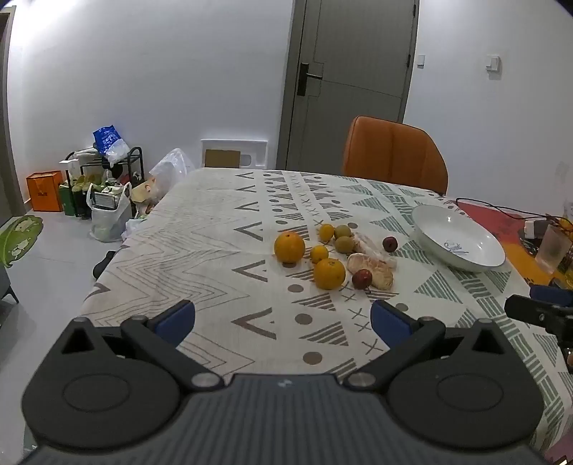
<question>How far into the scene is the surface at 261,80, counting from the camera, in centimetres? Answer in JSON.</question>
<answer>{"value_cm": 152.7}</answer>
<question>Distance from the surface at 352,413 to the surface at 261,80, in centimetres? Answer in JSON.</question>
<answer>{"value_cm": 183.8}</answer>
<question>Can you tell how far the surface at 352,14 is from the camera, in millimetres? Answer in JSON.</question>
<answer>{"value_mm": 1280}</answer>
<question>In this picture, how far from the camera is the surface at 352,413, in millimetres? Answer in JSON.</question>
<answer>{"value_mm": 46}</answer>
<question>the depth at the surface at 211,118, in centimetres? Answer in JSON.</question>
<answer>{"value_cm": 163.2}</answer>
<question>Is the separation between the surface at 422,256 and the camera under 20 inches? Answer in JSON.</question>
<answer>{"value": true}</answer>
